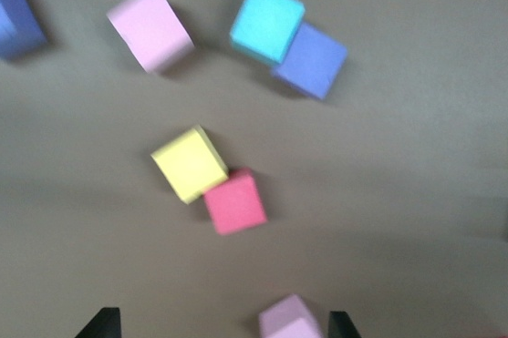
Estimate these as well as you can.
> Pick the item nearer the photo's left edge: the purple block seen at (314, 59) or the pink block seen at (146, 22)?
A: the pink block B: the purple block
A
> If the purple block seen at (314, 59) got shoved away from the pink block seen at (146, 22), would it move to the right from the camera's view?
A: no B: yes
B
